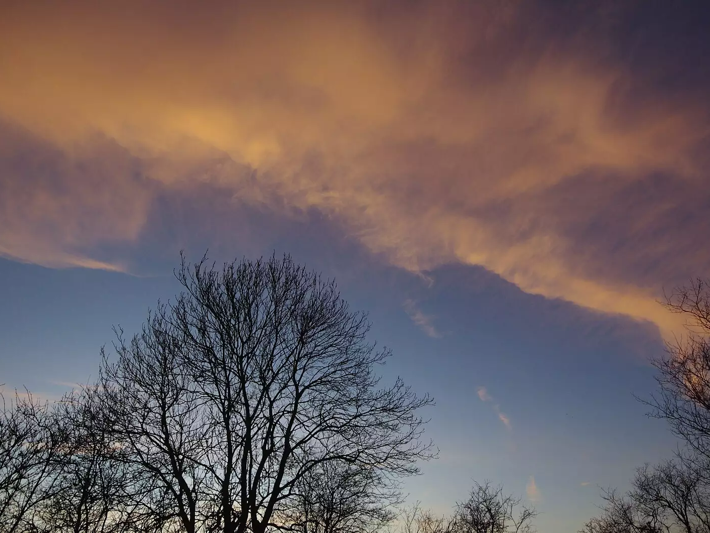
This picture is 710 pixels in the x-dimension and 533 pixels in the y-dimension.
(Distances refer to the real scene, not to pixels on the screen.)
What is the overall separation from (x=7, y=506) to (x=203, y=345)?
228 inches

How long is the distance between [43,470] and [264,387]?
544cm

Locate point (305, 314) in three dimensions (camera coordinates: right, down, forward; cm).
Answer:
(-138, 139, 1179)

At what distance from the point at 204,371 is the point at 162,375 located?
94 centimetres

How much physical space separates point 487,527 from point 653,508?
15.3 m

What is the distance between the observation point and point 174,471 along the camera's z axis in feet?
30.3

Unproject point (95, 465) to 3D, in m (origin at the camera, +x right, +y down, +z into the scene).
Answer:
(-5.67, 4.37, 9.31)

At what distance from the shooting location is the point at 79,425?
30.1 feet

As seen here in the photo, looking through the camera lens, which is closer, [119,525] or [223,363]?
[119,525]

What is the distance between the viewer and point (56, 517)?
29.8 ft

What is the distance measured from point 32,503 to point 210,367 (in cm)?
509

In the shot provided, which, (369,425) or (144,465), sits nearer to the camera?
(144,465)

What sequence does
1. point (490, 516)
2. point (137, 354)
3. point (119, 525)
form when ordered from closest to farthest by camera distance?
point (119, 525)
point (137, 354)
point (490, 516)

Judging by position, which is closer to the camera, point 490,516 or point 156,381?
point 156,381

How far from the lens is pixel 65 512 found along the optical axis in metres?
9.06

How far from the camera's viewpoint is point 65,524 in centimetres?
914

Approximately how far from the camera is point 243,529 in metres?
8.95

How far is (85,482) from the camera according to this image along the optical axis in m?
8.91

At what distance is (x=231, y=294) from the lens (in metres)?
11.2

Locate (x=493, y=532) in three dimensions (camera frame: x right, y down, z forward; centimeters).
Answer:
(1012, 1957, 3027)

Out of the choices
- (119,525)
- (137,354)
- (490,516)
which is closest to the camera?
(119,525)

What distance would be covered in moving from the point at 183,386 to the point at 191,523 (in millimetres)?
2958

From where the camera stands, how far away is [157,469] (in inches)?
366
